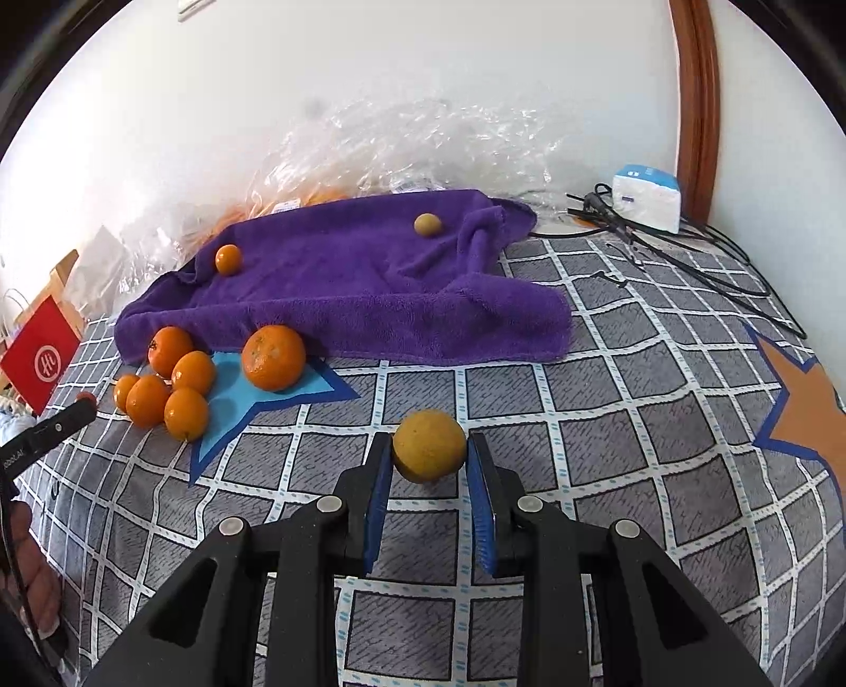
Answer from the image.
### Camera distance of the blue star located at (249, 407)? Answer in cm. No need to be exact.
Roughly 17 cm.

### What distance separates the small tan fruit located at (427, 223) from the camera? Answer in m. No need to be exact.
Roughly 0.28 m.

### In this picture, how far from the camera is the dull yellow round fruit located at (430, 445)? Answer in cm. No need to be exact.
Roughly 11 cm.

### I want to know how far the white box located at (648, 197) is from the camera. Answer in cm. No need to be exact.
Roughly 28 cm.

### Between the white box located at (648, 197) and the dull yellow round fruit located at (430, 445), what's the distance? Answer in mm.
Roughly 377 mm.

